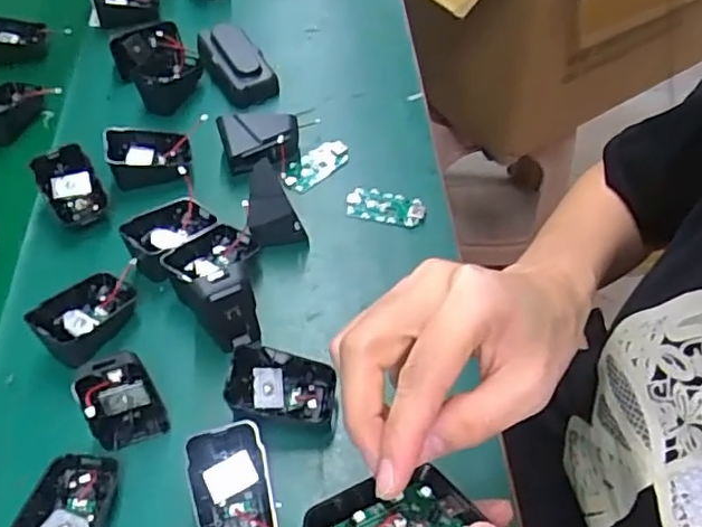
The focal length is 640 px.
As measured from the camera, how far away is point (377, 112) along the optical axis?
61.4 centimetres

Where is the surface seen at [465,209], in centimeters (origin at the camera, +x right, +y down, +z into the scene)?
(27.5, -12.9, 154.8)

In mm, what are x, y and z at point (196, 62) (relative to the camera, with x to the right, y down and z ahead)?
(-153, -199, 637)

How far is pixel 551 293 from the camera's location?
26.7 cm

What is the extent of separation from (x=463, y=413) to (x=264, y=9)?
24.42 inches

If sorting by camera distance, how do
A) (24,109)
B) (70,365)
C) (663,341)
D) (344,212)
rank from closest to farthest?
1. (663,341)
2. (70,365)
3. (344,212)
4. (24,109)

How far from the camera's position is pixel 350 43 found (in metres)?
0.682

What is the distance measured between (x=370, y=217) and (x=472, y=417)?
12.39 inches

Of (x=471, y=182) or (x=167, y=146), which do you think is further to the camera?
(x=471, y=182)

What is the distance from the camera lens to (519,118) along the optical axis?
3.527 feet

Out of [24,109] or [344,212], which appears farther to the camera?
[24,109]

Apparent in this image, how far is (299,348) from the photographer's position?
457 millimetres

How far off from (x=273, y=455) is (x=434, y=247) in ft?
0.678

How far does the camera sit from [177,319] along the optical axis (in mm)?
475

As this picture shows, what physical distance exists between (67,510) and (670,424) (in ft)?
1.086

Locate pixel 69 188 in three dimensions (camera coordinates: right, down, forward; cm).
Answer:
(-23.3, -6.2, 53.4)

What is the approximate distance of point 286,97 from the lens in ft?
2.020

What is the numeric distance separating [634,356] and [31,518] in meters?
0.338

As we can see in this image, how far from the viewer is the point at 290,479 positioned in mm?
404

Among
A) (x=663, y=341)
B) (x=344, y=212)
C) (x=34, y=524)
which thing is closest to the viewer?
(x=663, y=341)

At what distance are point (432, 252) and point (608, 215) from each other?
0.161 meters

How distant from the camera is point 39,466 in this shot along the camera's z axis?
0.398 m
